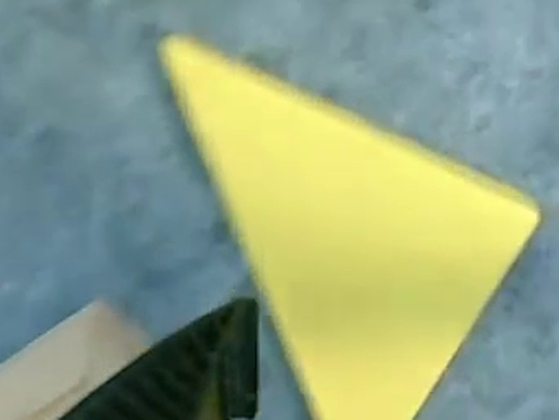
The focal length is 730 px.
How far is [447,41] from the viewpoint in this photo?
0.12 m

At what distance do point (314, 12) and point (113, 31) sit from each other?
0.04 meters

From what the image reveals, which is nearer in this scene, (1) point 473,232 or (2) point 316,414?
(1) point 473,232

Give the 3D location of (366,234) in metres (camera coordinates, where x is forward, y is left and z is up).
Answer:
(0.129, -0.015, -0.004)

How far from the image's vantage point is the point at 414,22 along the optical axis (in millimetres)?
120

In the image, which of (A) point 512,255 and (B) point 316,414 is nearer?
(A) point 512,255

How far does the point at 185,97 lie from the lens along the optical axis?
125 millimetres

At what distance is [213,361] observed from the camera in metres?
0.11

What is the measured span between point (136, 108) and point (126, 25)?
0.01m

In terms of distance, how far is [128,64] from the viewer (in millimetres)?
128

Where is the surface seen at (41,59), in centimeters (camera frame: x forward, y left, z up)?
(13.0, 4.2, 2.6)

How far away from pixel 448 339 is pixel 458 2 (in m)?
0.06

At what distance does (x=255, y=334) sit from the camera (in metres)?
0.12

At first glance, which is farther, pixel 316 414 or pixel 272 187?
pixel 316 414

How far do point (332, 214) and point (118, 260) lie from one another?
4.3 centimetres

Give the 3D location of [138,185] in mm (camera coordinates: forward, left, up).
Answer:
(136, 26, 5)

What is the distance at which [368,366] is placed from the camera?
0.14 metres

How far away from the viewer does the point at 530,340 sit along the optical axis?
13.9 cm

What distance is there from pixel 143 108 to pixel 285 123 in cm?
2.6

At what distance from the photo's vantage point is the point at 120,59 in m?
0.13
